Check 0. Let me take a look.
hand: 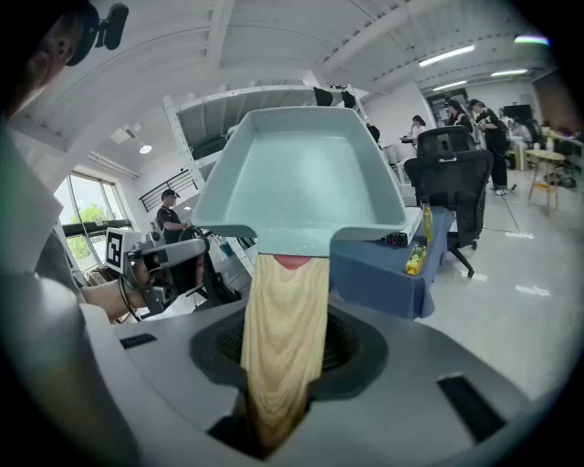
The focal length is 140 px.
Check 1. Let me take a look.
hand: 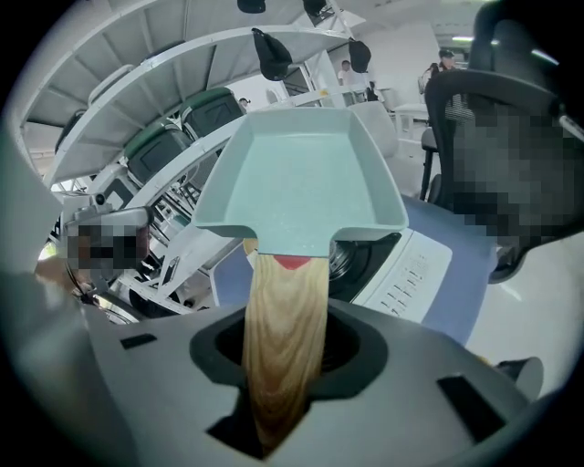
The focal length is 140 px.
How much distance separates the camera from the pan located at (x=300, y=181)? 15.2 centimeters.
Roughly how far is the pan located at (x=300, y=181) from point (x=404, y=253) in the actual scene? 19.7 centimeters.
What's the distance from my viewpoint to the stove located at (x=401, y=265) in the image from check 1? 17.5 centimeters.
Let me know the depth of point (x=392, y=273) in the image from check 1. 17.5 centimeters.
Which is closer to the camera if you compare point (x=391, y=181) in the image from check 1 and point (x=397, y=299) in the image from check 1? Point (x=391, y=181) in the image from check 1.
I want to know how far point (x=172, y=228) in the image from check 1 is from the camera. 219.8 centimeters.
